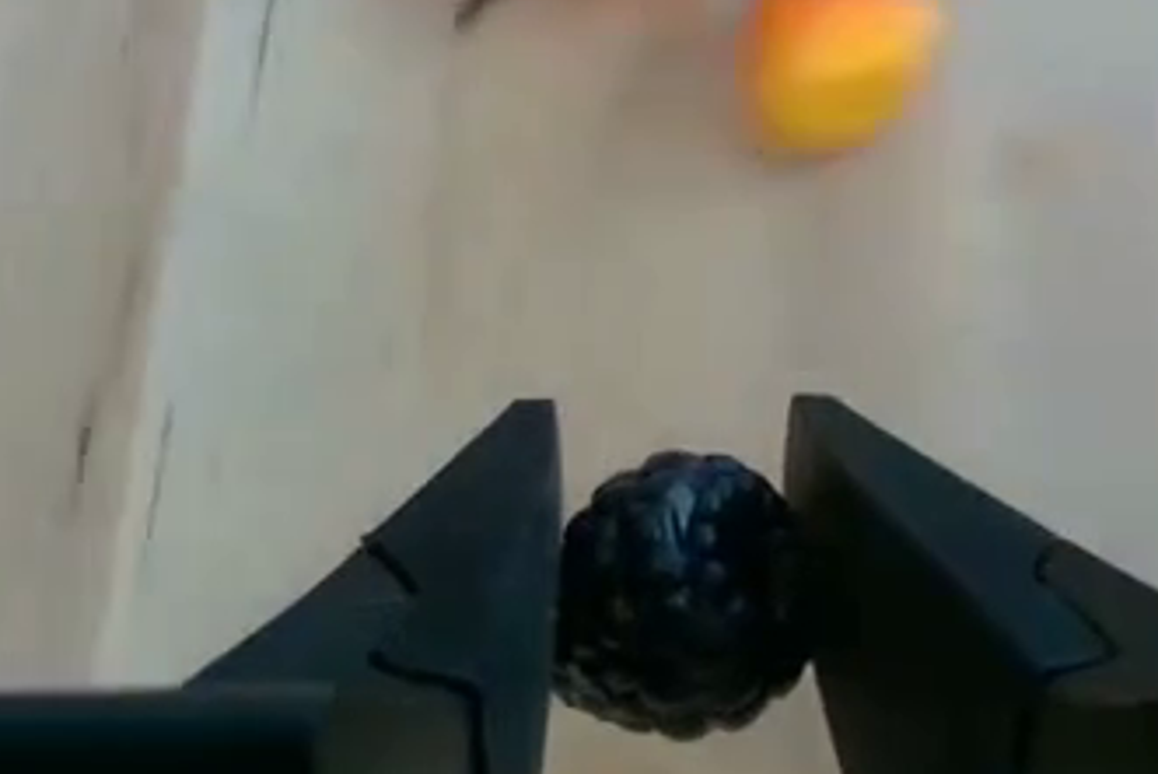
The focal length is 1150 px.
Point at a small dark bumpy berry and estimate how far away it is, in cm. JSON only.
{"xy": [680, 590], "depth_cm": 9.1}
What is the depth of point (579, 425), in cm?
18.4
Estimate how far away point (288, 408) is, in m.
0.182
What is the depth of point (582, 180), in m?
0.194
